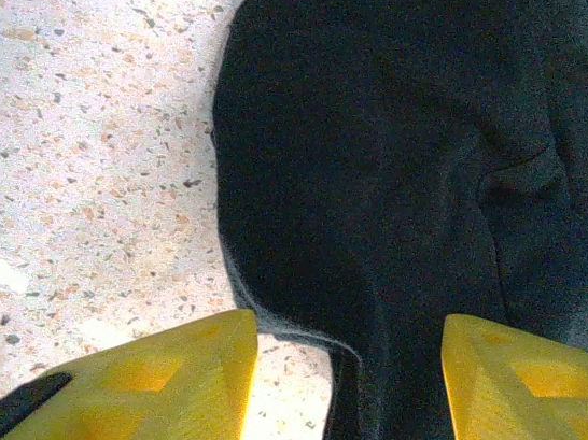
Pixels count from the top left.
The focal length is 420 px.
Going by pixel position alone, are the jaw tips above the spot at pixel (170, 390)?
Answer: Yes
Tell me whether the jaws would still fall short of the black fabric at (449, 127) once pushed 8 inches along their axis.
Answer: No
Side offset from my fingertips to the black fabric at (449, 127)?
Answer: 1.7 inches right
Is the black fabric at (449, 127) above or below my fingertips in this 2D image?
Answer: Above
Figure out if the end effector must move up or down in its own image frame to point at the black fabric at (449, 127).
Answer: Up
